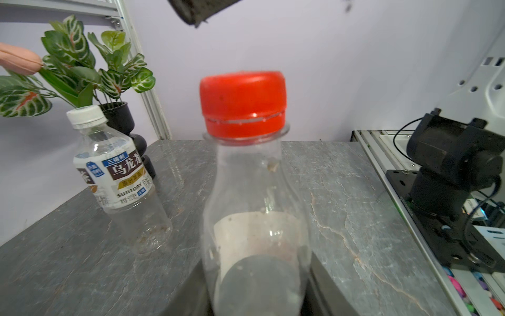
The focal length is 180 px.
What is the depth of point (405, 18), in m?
0.434
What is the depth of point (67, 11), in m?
0.428
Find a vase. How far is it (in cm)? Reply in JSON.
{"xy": [116, 111], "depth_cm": 35.9}
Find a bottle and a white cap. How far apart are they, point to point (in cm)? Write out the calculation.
Bottle: pixel (107, 160), depth ≈ 20.2 cm
White cap: pixel (86, 116), depth ≈ 19.3 cm
Gap in the image plane ≈ 4.8 cm
Depth gap = 20.2 - 19.3 = 0.9 cm
Distance = sqrt(gap in the image plane^2 + depth gap^2) = sqrt(4.8^2 + 0.9^2) = 4.9 cm
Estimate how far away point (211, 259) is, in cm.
6.1
